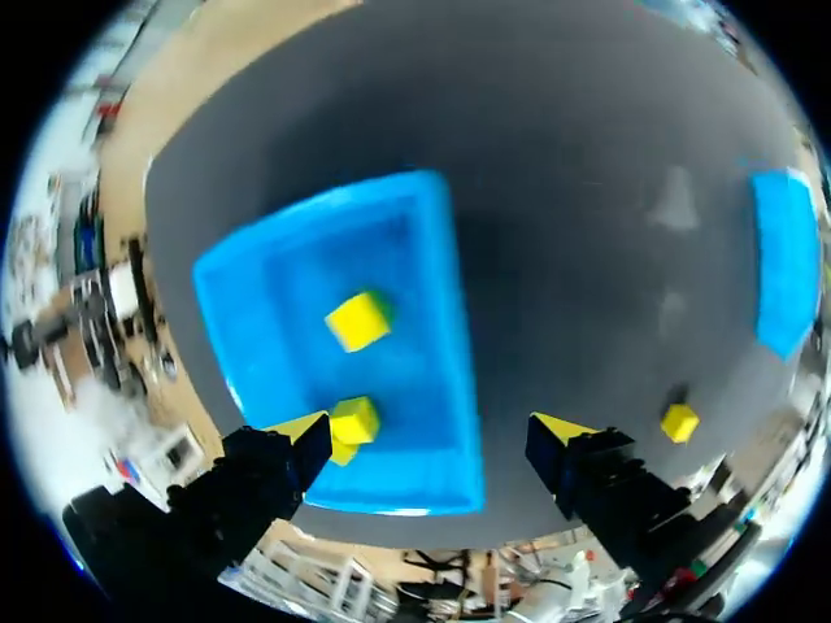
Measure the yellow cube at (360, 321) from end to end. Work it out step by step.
Actual span ≈ 3.8 cm
Edge pixels: (337, 337), (383, 306)
Span in pixels = √((383 - 337)² + (337 - 306)²) = 55 px
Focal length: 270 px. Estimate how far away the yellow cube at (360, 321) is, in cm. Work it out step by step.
Depth = focal length · actual span / span in pixels = 270 · 3.8 / 55 = 18.7 cm
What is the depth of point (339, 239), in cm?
19.1
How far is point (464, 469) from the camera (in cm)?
16.4
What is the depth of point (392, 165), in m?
0.170
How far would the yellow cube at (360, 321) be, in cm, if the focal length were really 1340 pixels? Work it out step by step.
Depth = focal length · actual span / span in pixels = 1340 · 3.8 / 55 = 92.6 cm
